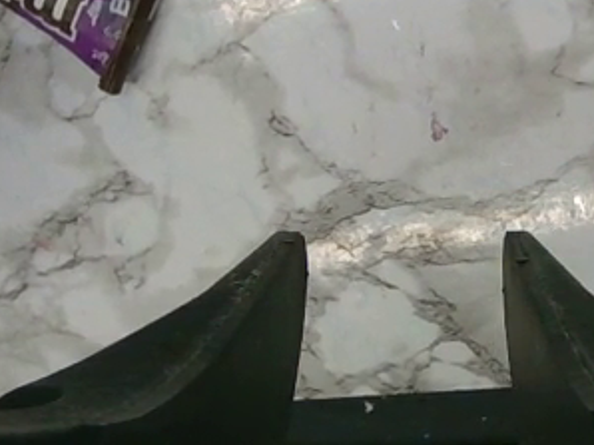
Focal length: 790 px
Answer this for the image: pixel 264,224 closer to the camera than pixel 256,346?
no
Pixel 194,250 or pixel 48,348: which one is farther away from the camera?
pixel 48,348
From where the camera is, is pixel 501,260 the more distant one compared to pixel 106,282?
no
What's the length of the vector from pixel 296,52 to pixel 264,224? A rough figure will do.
0.08 meters
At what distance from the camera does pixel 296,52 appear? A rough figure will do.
0.32 meters
